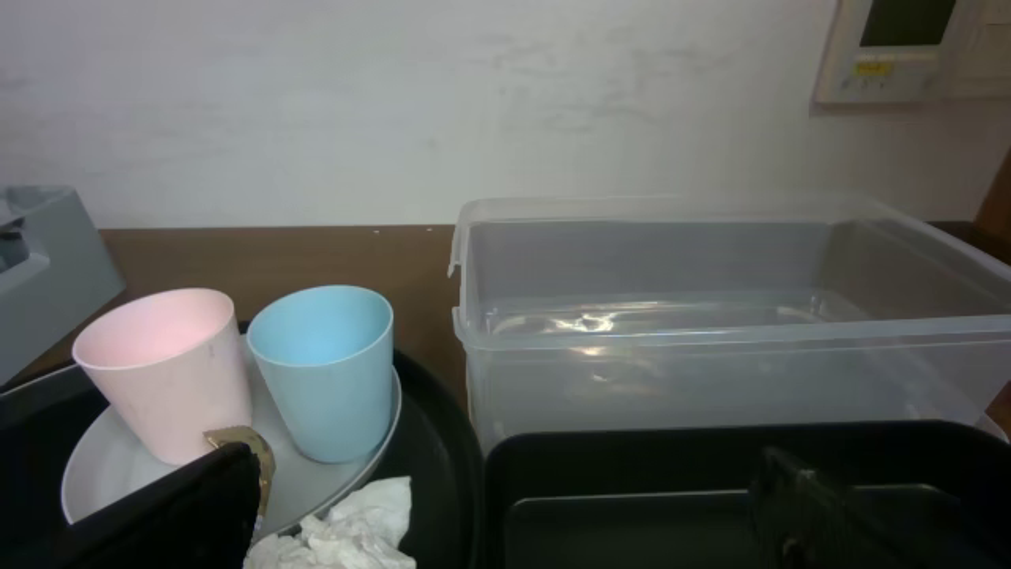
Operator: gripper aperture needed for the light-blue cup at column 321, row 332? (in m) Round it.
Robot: Maybe 0.07m.
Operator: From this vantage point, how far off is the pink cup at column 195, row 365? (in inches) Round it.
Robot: Roughly 10in.
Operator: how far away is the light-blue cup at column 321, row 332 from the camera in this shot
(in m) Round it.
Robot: The camera is 0.32m from the light-blue cup at column 321, row 332.
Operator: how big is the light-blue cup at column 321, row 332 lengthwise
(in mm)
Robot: close to 102mm
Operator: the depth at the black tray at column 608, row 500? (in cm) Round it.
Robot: Looks like 29cm.
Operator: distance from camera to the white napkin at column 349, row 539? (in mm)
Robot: The white napkin at column 349, row 539 sits about 231mm away.
